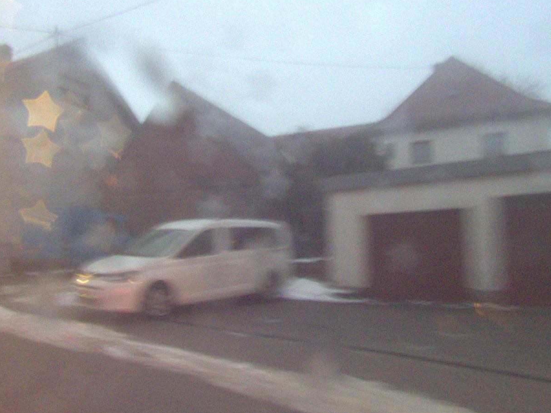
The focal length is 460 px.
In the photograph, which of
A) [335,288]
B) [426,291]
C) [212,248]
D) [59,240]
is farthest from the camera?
[59,240]

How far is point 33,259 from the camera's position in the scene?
14763mm

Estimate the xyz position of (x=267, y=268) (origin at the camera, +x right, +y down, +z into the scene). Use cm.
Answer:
(-19, 130, 982)

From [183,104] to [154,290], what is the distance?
20.8 feet

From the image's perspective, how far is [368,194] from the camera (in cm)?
1069

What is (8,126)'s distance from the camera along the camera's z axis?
1788 centimetres

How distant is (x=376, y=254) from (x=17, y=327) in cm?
1497

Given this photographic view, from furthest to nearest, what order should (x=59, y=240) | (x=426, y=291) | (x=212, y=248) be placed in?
1. (x=59, y=240)
2. (x=426, y=291)
3. (x=212, y=248)

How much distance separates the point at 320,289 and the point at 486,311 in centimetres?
351

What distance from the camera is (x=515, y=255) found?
9187mm

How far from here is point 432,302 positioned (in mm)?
9918

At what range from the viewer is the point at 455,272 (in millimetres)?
9793

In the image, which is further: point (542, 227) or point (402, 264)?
point (402, 264)

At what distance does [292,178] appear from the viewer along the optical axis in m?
14.9

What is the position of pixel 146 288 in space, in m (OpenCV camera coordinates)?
(-2.17, 1.34, 7.49)

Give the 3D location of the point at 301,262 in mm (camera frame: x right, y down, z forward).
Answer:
(682, 1440, 12038)

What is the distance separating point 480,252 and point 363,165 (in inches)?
237

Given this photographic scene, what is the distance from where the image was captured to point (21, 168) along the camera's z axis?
60.0ft

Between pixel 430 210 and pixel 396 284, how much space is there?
1791 mm

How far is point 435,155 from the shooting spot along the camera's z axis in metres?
23.4

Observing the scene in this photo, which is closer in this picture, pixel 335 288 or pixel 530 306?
pixel 530 306

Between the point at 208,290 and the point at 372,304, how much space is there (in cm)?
387

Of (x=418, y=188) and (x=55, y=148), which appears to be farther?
(x=55, y=148)
